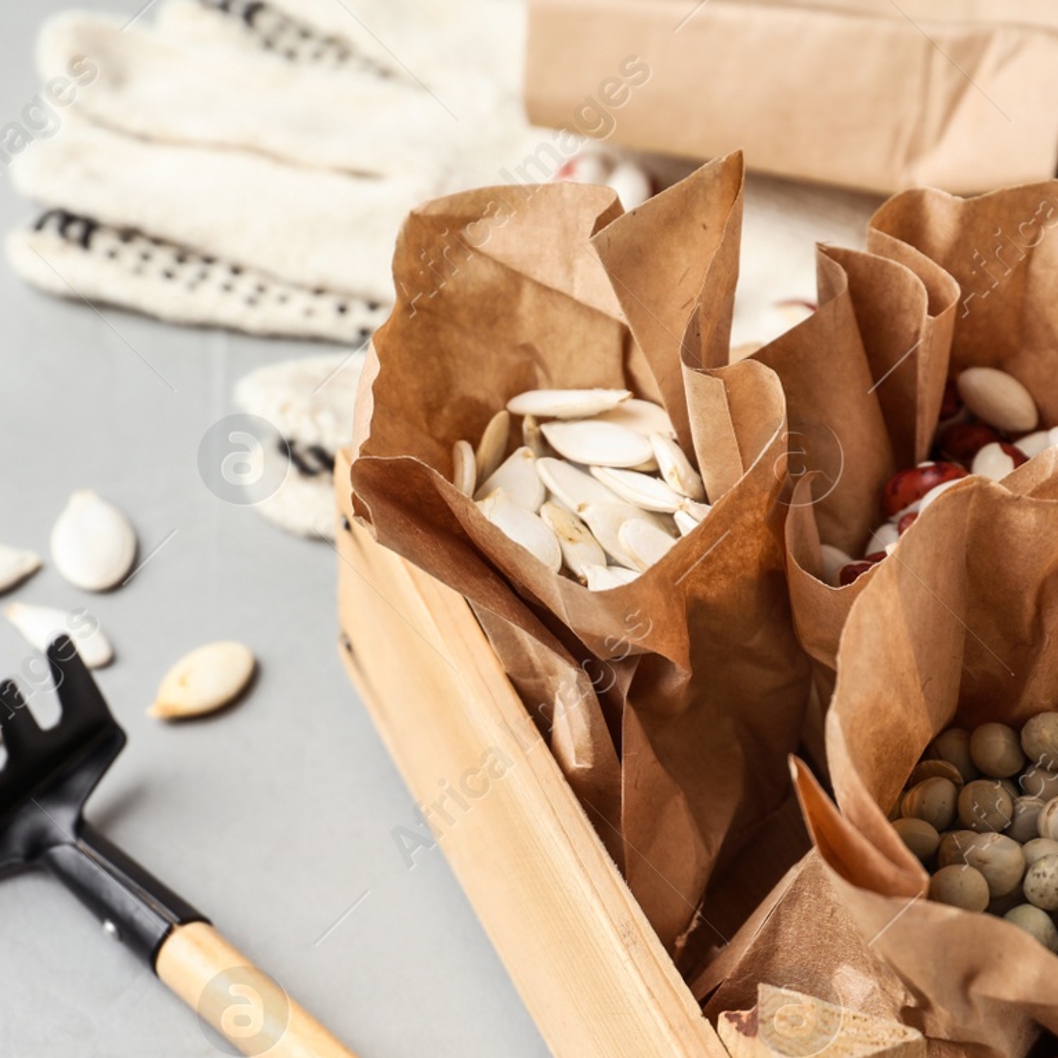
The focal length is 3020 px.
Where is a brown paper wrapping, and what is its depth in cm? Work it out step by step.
Pixel: (703, 597)
Edge pixels: (517, 192), (742, 909)
Apparent size = sqrt((742 - 517)**2 + (909 - 192)**2) = 751 px
Physical size ~ 9.3 cm
Distance = focal length * physical size / apparent size = 3020 * 9.3 / 751 = 37.4 cm
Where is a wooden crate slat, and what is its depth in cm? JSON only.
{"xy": [576, 950], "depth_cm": 36.6}
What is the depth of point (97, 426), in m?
0.48
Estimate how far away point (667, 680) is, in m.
0.36
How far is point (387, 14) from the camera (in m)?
0.54
